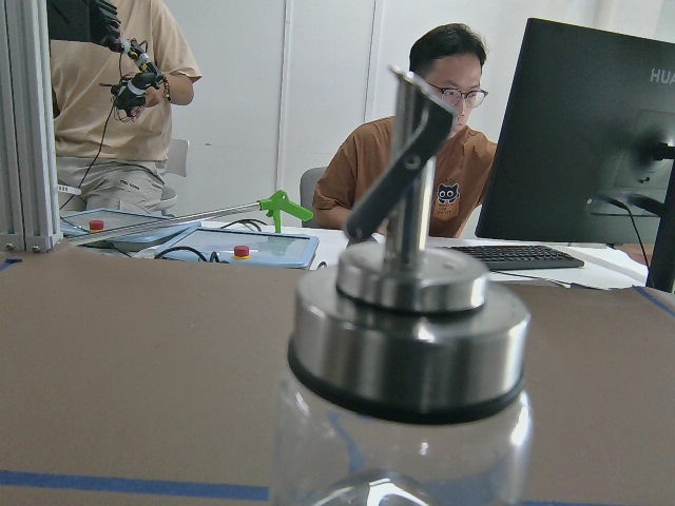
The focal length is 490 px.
Check whether the distance from the camera to the surface at (563, 232) is below 48 centimeters. Write 1 for yes and 0 for no. 0
What's the distance to the surface at (548, 355) from the camera position, in centimetres? Digits only. 45.9
Between the surface at (360, 97) and the surface at (424, 424), what's closest to the camera? surface at (424, 424)
Guess how far the surface at (234, 110) is from the lens. Give it in centimetres. Digits only. 242.6
What's the distance to the surface at (321, 272) from the camera position, in centimetres? Digits only. 11.3
Along the viewing direction, how far away is the surface at (274, 96), in centimetres? Digits only. 241.4
What's the 3D distance the surface at (360, 97) to the surface at (321, 272), in centimetres? Digits only. 244.4
Give an estimate of the distance between the surface at (424, 424) and the surface at (234, 110). Give it in centimetres. Digits only. 250.7
